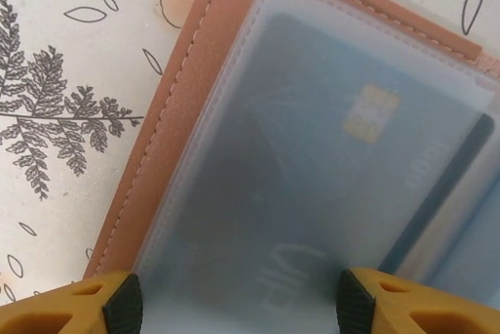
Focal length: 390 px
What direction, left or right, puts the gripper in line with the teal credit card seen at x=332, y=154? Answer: right
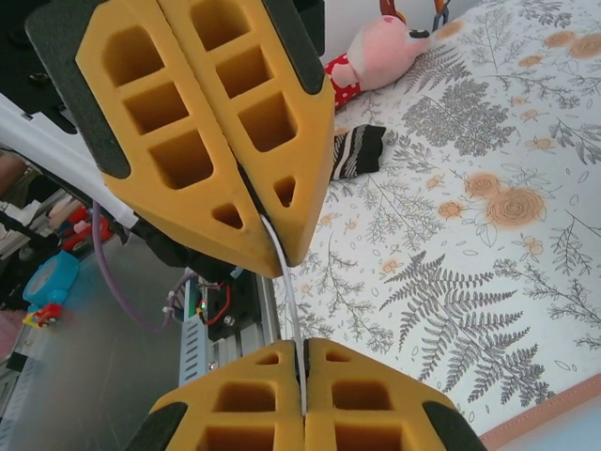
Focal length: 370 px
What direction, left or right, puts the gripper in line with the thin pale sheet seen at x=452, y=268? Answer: right
